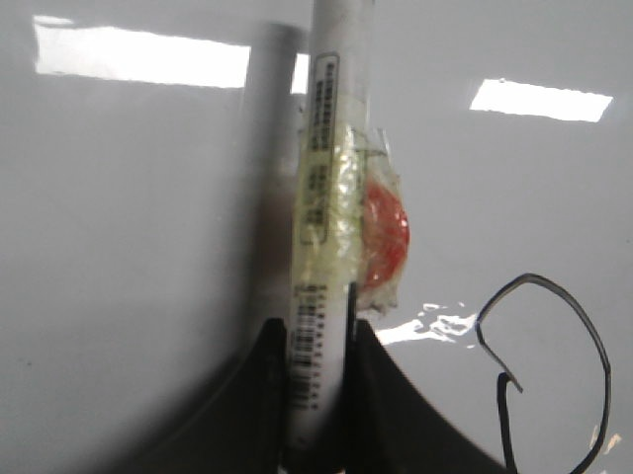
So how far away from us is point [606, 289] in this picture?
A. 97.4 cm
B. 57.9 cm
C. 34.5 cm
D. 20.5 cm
D. 20.5 cm
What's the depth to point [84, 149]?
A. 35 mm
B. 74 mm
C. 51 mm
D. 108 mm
D. 108 mm
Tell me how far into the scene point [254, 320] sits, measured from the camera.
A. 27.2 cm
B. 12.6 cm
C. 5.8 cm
B. 12.6 cm
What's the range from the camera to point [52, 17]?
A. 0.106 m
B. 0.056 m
A. 0.106 m
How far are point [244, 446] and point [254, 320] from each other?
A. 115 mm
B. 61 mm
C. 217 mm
B. 61 mm
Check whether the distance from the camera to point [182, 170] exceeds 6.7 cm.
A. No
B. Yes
B. Yes
